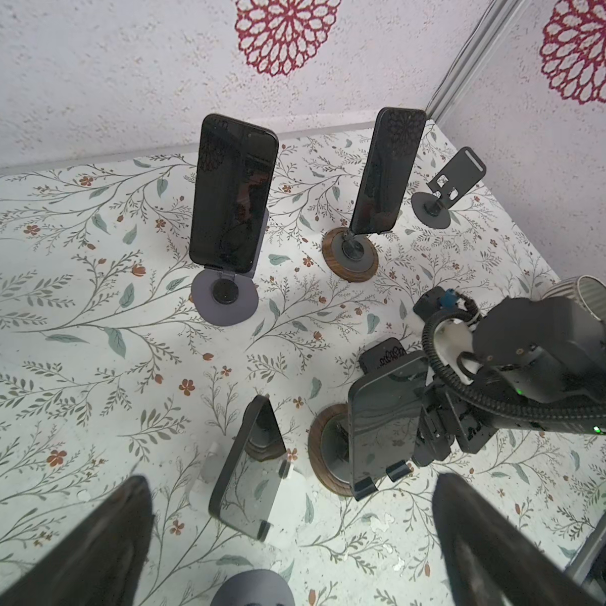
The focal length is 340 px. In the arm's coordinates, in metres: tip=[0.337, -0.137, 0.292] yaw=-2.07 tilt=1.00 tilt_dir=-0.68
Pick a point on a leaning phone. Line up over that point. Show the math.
Leaning phone: pixel (246, 472)
Going straight down, the gripper lands at: (236, 502)
Error right in the image ~ 0.005 m
Error up in the image ~ 0.015 m
Image right, in the arm's axes = (cos(yaw), sin(yaw)) = (cos(-2.07), sin(-2.07)) = (-0.479, -0.878)
Image up, in the arm's axes = (-sin(yaw), cos(yaw)) = (0.878, -0.479)
Move = error right * image right + error up * image up = 0.005 * (-0.479, -0.878) + 0.015 * (0.878, -0.479) = (0.011, -0.012) m
Goal = tip + move = (0.337, -0.137) + (0.011, -0.012) = (0.348, -0.149) m
Length of the move = sqrt(0.011**2 + (-0.012)**2) = 0.016 m
Lined up before the move (within 0.02 m)? 0.016 < 0.02, so yes
